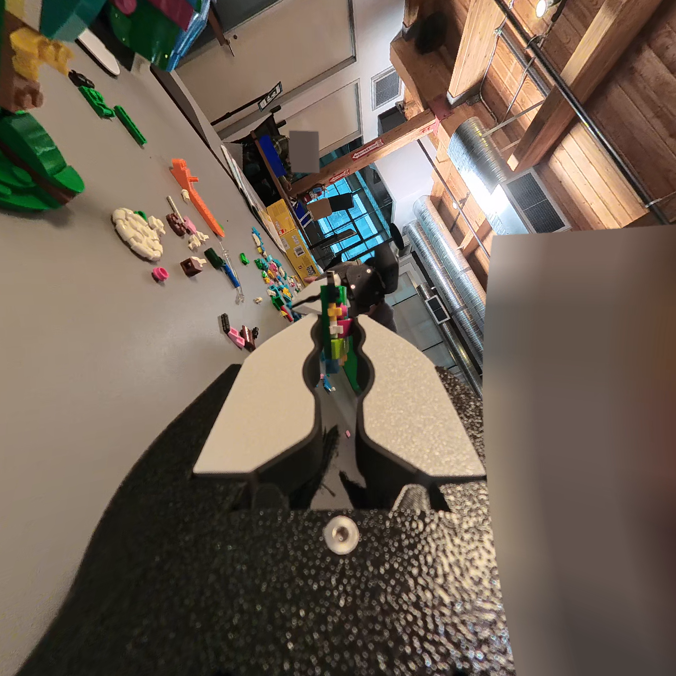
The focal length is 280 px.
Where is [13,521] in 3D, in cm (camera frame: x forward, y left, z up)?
(6.2, 7.1, -4.0)

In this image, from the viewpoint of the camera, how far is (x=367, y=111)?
463.1 cm

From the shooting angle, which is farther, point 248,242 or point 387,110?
point 387,110

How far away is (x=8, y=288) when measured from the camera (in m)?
0.083

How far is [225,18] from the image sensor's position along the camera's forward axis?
9.623ft

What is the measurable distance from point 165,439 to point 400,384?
0.065 metres

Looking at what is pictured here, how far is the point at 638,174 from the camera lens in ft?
7.729

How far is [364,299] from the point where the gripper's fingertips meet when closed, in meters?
0.327

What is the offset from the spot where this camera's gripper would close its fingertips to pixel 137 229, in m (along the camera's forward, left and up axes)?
(0.008, 0.108, 0.049)

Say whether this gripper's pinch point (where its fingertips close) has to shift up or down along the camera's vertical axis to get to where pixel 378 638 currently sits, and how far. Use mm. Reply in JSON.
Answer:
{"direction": "down", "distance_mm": 51}

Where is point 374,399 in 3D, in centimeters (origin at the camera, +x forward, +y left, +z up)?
(8.2, -1.0, -1.8)

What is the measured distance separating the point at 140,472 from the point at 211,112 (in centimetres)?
478.1

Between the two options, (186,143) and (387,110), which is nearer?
(186,143)

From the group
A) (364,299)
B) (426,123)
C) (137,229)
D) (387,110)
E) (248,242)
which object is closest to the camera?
(137,229)

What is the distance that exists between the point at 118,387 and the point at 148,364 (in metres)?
0.020

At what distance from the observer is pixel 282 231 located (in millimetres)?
771

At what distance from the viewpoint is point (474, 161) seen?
2840 mm

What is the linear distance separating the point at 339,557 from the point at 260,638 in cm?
1.4

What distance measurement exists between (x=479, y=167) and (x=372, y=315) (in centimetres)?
317.6

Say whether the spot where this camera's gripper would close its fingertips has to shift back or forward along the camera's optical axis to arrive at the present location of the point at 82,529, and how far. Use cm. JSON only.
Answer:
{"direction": "back", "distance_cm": 7.1}

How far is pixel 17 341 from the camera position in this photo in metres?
0.079

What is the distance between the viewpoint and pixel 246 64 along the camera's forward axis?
3347 millimetres

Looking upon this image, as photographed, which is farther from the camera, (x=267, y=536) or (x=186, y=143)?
(x=186, y=143)

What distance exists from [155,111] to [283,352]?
1.108 feet

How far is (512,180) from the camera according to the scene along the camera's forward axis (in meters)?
2.628

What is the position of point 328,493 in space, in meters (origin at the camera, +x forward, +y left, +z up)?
(0.253, 0.008, -0.139)

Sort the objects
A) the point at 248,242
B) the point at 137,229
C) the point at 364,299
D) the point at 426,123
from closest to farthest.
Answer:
the point at 137,229
the point at 248,242
the point at 364,299
the point at 426,123
